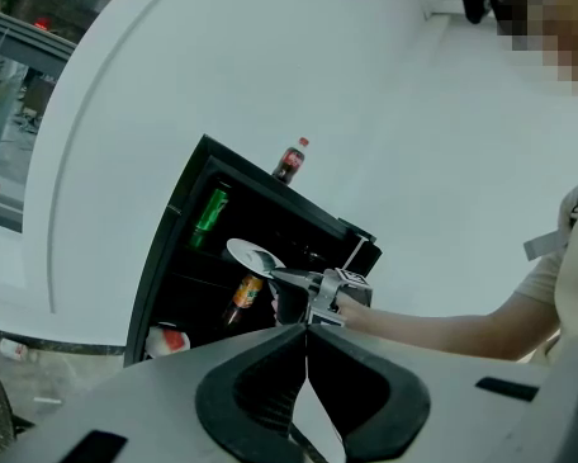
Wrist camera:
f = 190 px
Compute the depth of the plate seen at x=250, y=256 in camera coordinates. No need to be exact. Reply in plain English. -> Seen from the camera, the plate seen at x=250, y=256 lies at a depth of 38 cm.
Depth to the point at x=455, y=142, please. No need to be exact. Reply in plain English. -> The picture puts the point at x=455, y=142 at a depth of 59 cm.
Say the depth of the point at x=241, y=245. No need to be exact. Reply in plain English. -> From the viewpoint of this photo, the point at x=241, y=245 is 39 cm away.
need distance the plate seen at x=250, y=256 to the point at x=241, y=245
No need to be exact. Reply in plain English. -> The real-world distance between the plate seen at x=250, y=256 and the point at x=241, y=245 is approximately 3 cm.
